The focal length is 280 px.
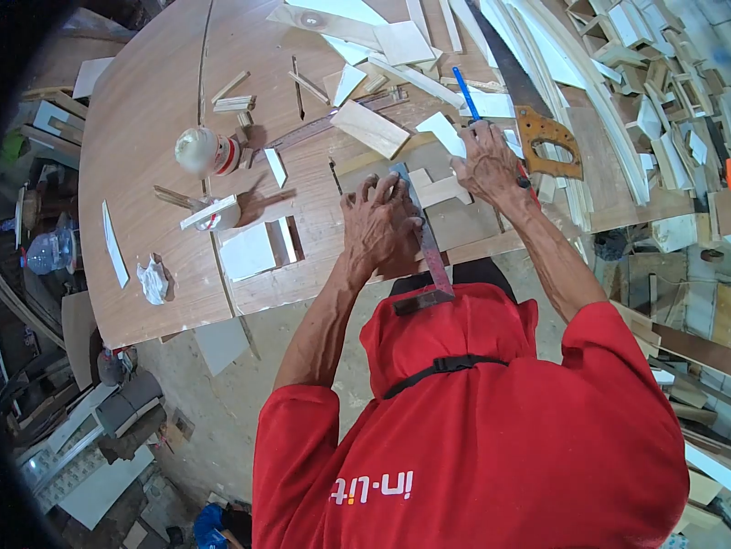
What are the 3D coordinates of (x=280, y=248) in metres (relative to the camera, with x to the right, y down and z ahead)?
(-0.158, -0.048, 0.505)

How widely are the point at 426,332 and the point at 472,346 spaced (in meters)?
0.08

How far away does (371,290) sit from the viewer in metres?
1.26

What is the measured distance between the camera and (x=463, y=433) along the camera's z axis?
19.8 centimetres

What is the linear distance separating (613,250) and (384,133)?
134.9cm

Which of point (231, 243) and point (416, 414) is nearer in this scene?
point (416, 414)

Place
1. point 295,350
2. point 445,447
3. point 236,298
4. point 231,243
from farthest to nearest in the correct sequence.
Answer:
1. point 236,298
2. point 231,243
3. point 295,350
4. point 445,447

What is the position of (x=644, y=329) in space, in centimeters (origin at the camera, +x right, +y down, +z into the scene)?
(127.6, 24.9, 79.4)

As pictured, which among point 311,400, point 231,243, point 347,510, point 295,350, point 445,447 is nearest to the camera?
point 347,510

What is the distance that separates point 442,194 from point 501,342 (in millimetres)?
258

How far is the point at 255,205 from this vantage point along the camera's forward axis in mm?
516

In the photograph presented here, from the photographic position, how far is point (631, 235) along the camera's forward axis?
981mm

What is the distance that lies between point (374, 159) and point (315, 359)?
1.112ft

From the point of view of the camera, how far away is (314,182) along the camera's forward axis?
1.626ft

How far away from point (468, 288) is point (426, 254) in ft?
0.45

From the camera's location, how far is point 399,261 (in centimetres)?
48.1

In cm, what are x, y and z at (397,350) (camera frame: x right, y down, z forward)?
(4.9, 11.8, 42.8)

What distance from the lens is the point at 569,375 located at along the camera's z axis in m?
0.22

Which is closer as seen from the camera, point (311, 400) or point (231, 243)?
point (311, 400)

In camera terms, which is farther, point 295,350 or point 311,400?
point 295,350

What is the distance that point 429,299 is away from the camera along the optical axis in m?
0.50

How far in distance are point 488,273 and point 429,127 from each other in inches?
16.61

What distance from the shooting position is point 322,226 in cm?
50.7
